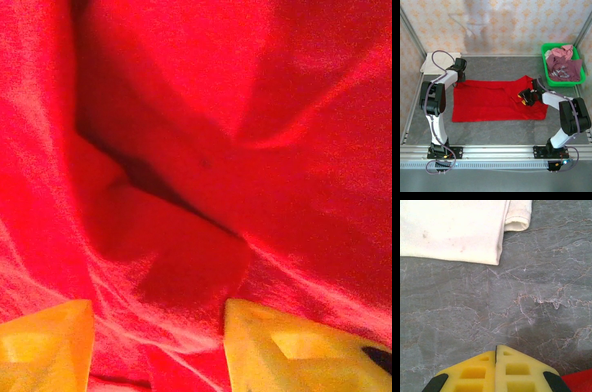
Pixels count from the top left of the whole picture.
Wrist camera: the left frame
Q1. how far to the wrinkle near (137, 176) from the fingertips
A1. 4.3 cm.

